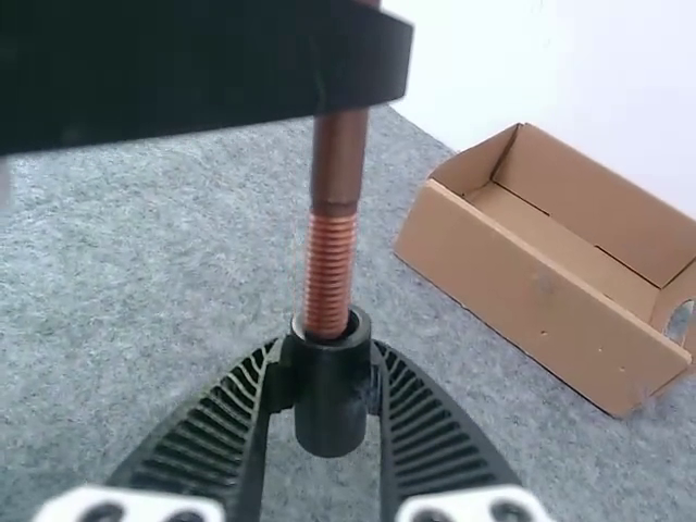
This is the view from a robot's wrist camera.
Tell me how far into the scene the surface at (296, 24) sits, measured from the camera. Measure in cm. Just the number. 7.1
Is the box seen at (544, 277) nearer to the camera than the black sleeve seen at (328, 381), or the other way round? black sleeve
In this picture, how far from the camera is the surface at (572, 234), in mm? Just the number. 466
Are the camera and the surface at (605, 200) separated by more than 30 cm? yes
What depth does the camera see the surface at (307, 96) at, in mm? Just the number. 76
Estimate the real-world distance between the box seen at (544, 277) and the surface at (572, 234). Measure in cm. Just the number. 19.0
